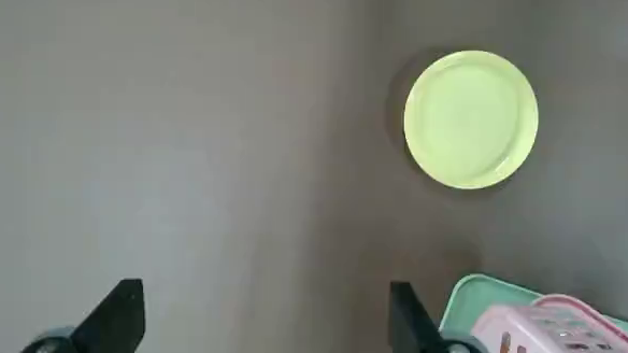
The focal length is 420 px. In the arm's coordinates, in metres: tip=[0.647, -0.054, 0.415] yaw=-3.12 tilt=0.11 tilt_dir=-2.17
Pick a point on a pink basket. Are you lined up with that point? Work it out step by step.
Pink basket: pixel (598, 344)
Spot straight below the gripper: (271, 177)
Gap right in the image ≈ 0.262 m
Gap up in the image ≈ -0.113 m
Image right, in the arm's axes = (cos(yaw), sin(yaw)) = (cos(-3.12), sin(-3.12)) = (-1.000, -0.022)
Image up, in the arm's axes = (-sin(yaw), cos(yaw)) = (0.022, -1.000)
Move = gap right · image right + gap up · image up = 0.262 · (-1.000, -0.022) + (-0.113) · (0.022, -1.000) = (-0.264, 0.107) m
New position = tip + move = (0.647, -0.054) + (-0.264, 0.107) = (0.383, 0.053) m
Distance to move = √((-0.264)² + 0.107²) = 0.285 m
Lined up (within 0.02 m)? 0.285 ≥ 0.02, so no
